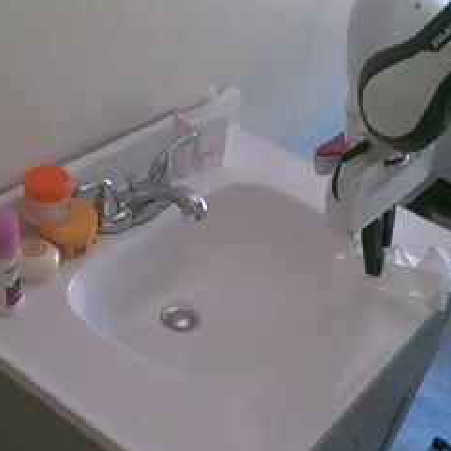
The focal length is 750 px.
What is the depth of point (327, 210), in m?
0.855
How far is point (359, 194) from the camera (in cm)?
84.2
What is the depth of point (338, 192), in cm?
83.3
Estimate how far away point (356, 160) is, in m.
0.840
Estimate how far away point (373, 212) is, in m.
0.880
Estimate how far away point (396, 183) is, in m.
0.903
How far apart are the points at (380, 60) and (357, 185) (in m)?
0.161
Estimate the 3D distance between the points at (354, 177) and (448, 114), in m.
0.154
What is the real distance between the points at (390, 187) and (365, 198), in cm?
5.8
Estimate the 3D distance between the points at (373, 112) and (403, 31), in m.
0.121
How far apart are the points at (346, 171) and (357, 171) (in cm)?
1.3
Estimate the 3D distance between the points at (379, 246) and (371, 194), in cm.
9.5
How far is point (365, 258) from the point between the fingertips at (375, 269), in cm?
2.6
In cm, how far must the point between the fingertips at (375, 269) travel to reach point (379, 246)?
4.7
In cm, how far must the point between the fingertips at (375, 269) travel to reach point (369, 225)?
7.9
